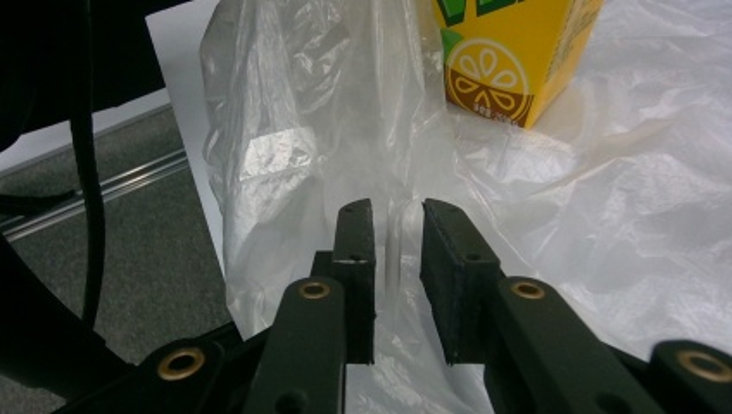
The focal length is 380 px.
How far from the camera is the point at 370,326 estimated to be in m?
0.081

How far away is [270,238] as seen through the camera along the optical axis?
125mm

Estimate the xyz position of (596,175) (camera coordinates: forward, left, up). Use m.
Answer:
(0.134, -0.083, 0.011)

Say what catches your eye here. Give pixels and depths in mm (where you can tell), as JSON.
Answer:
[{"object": "carton", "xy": [508, 52], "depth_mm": 133}, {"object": "bag", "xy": [302, 104]}]

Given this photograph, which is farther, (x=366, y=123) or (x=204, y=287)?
(x=204, y=287)

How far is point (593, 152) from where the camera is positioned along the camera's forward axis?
140 millimetres

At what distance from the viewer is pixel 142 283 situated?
920 mm

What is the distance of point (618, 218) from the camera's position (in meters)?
0.123

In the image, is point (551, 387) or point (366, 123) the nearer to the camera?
point (551, 387)

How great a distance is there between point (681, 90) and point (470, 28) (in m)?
0.093

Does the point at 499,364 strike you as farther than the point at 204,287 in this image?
No

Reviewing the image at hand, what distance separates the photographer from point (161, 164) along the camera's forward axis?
1.138 metres

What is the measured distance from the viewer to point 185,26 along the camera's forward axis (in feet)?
0.794

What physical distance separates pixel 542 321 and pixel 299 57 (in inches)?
5.22

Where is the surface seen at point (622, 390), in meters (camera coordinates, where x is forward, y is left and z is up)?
(0.048, -0.033, -0.024)

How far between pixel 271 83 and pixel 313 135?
2.6 cm

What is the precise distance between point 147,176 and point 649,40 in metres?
1.215

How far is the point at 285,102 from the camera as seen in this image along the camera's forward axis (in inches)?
5.74
